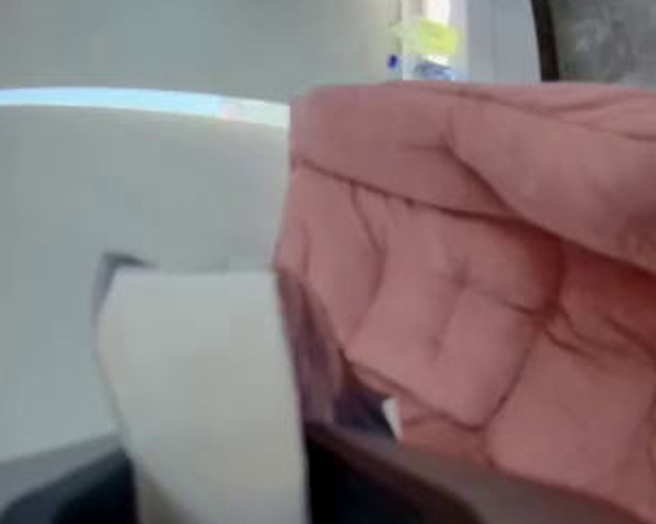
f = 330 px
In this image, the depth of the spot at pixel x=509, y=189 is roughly 38.2 cm.
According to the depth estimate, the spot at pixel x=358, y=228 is 59.1 cm from the camera.
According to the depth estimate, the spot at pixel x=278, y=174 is 94.7 cm from the camera.
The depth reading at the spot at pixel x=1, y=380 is 76.2 cm.
